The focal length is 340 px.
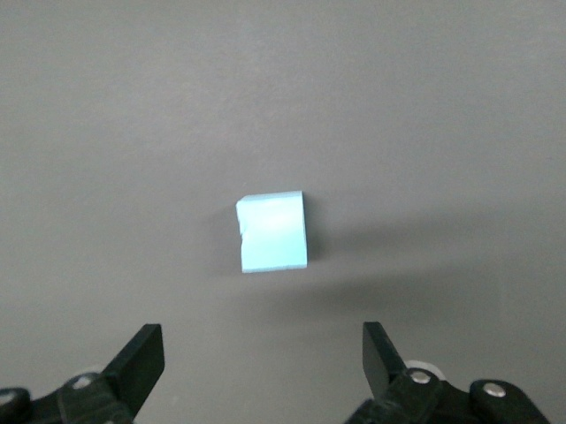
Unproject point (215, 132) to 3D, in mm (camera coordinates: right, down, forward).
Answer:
(-69, -82, 337)

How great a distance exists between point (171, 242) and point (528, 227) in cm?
36.4

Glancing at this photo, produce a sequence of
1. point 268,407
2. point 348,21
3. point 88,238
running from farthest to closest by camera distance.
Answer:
point 268,407
point 88,238
point 348,21

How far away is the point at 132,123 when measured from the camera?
0.337 m

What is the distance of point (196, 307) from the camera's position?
36.5 centimetres

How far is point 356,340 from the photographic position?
1.201 ft

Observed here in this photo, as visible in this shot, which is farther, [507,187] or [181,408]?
[181,408]

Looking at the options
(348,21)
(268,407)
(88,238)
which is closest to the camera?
(348,21)

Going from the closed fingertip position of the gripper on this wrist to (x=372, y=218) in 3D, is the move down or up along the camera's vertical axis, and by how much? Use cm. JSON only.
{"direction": "up", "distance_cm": 5.9}

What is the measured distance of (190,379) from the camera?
14.90 inches

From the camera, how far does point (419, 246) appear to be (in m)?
0.348

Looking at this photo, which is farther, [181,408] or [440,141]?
[181,408]

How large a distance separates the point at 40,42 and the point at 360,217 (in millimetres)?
355

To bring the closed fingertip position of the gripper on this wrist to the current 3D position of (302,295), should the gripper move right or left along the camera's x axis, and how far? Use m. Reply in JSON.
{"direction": "right", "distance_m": 0.027}

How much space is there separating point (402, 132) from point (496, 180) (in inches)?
4.15

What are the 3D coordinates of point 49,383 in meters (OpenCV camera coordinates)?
(-0.267, 0.190, 0.384)

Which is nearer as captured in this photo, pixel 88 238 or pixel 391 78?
pixel 391 78

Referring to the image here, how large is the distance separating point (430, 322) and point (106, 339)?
35.1 centimetres

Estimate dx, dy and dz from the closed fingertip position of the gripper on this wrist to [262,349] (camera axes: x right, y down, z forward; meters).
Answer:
(-0.015, 0.083, 0.206)

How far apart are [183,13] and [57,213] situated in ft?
0.778

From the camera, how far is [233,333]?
0.369m

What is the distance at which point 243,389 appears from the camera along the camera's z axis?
1.242 ft

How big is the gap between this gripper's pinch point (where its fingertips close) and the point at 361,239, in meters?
0.208

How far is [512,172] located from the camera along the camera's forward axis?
1.098 ft

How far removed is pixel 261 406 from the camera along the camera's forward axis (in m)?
0.381

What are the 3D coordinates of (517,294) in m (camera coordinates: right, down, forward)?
(0.241, 0.082, 0.353)

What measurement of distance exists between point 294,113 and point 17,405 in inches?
11.55
